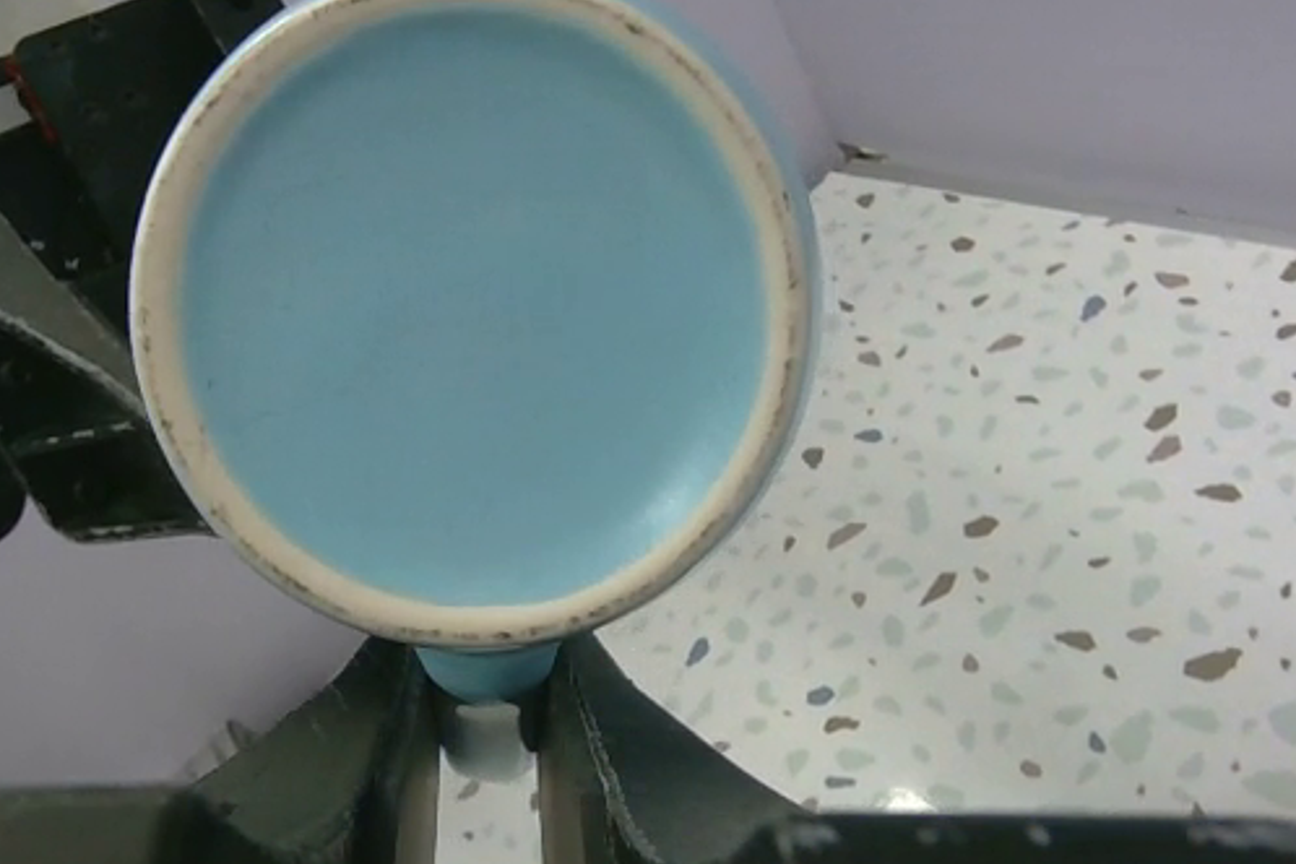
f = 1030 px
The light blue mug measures 5.6 centimetres across.
